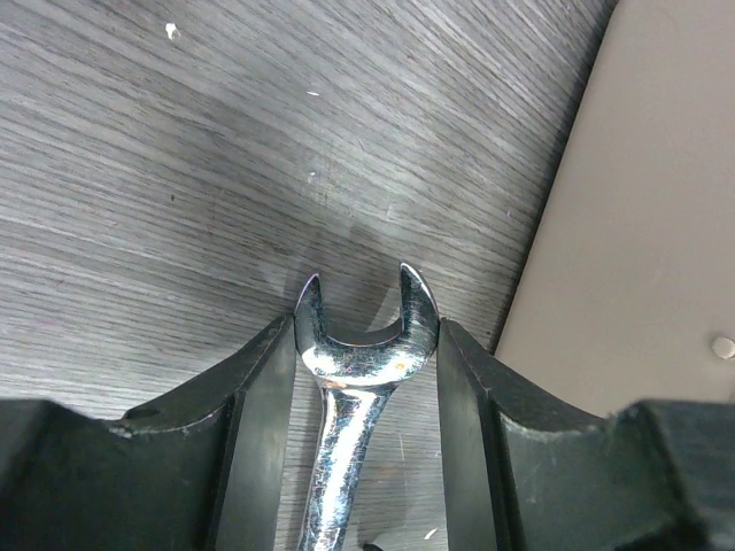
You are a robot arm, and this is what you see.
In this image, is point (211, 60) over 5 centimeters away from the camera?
Yes.

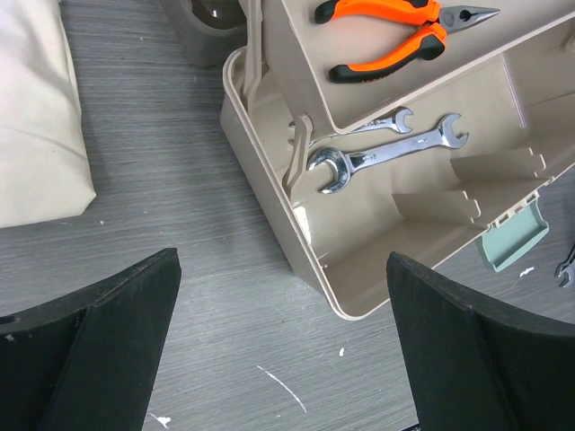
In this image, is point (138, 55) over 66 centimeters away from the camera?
No.

